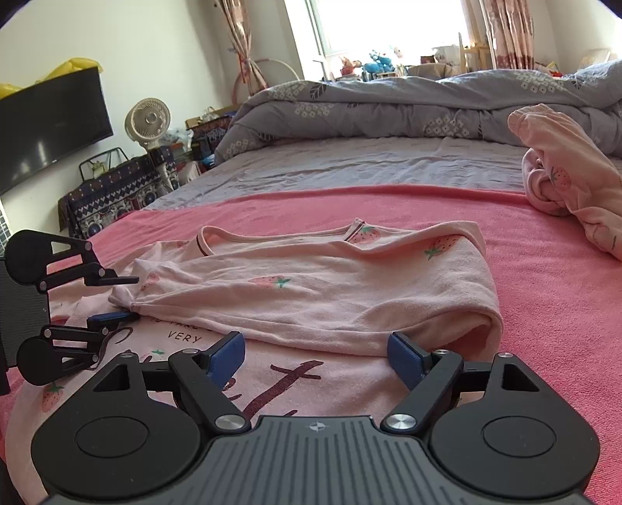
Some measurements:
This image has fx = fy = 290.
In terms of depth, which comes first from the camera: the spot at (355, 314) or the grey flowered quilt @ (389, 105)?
spot at (355, 314)
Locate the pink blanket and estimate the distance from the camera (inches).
(544, 311), 6.4 inches
